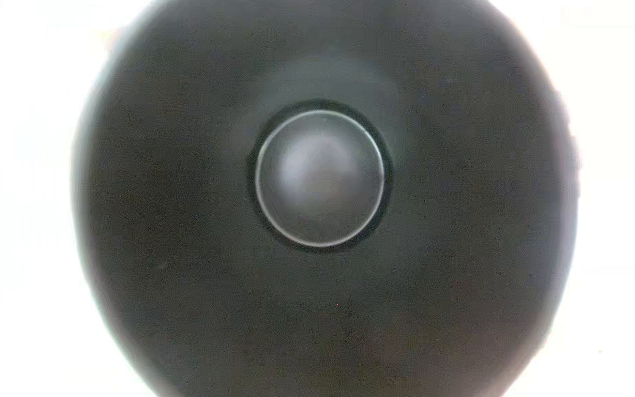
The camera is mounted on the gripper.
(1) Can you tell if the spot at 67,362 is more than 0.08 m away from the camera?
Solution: yes
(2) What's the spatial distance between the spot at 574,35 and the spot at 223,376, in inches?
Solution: about 8.7 in
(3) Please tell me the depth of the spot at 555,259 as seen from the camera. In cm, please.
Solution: about 5.7 cm
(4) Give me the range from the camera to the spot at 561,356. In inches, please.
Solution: about 6.1 in
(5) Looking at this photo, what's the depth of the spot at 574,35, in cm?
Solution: about 12.8 cm
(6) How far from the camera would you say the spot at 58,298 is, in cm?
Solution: about 16.2 cm
